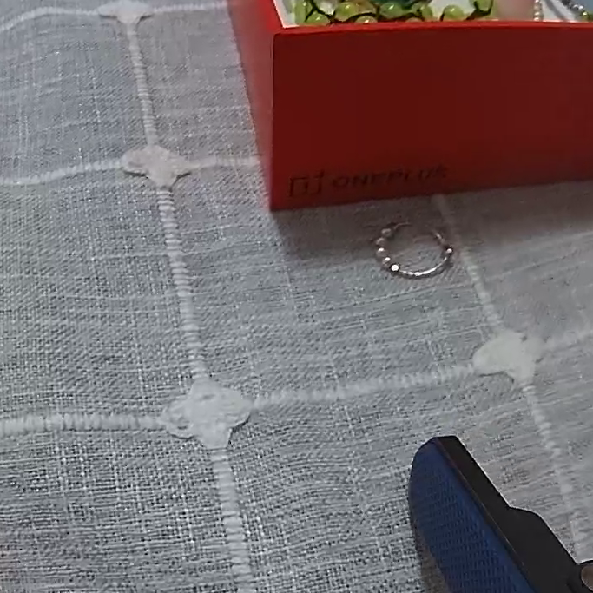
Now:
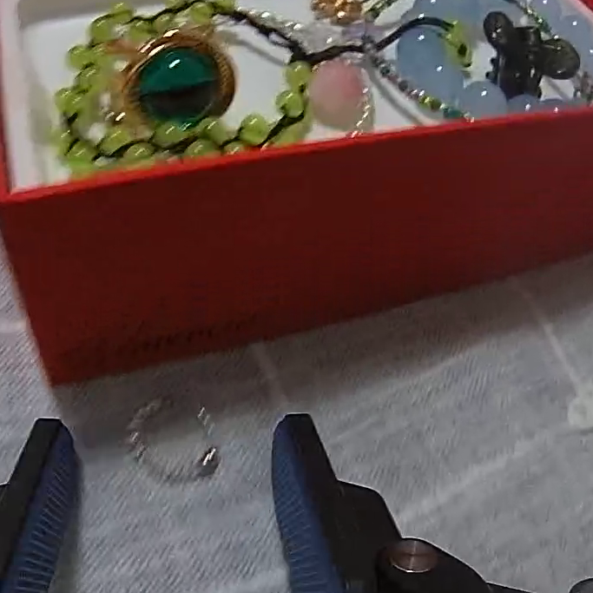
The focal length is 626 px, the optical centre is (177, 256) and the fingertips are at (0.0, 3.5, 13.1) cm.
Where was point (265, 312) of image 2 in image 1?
[451, 167]
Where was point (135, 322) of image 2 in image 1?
[356, 156]
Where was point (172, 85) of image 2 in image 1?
out of view
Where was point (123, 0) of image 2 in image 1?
out of view
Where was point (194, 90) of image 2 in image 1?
out of view
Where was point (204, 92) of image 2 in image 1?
out of view
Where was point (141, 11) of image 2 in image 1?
out of view
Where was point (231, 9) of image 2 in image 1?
out of view
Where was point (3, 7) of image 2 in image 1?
out of view
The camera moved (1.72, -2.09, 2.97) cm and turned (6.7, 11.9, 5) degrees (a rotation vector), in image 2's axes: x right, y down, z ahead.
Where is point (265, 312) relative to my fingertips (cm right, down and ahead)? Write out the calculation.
Match in image 1: (451, 167)
Lens distortion: too large to triangulate
Depth ~ 12.3 cm
Right of the camera = (x - centre x) * depth / focal length = (265 - 177) * 12.3 / 626 = 1.7 cm
Down from the camera = (y - centre y) * depth / focal length = (312 - 256) * 12.3 / 626 = 1.1 cm
Offset = (right, down, depth) - fingertips = (1.7, 1.1, 12.3) - (0.0, 3.5, 13.1) = (1.7, -2.4, -0.8) cm
Between the fingers? no
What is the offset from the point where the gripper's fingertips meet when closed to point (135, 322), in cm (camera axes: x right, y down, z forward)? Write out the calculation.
Match in image 1: (356, 156)
Lens distortion: small
Corrected for the turn = (356, 156) rotated by (-6.7, -11.9, -5) degrees = (214, 223)
Disparity in y = 223 - 322 = -99 px
Pixels from centre = 223 - 256 = -33 px
Depth = (focal length * move down - pixels from centre * move ahead) / disparity = (626 * (-2.09) - (-33) * 2.97) / (-99) = (-1308.34 - (-98.01)) / (-99) = -1210.33 / (-99) = 12.2 cm
Right of the camera = (x - centre x) * depth / focal length = (135 - 177) * 12.2 / 626 = -0.8 cm
Down from the camera = (y - centre y) * depth / focal length = (322 - 256) * 12.2 / 626 = 1.3 cm
Offset = (right, down, depth) - fingertips = (-0.8, 1.3, 12.2) - (0.0, 3.5, 13.1) = (-0.8, -2.2, -0.9) cm
Between the fingers? no
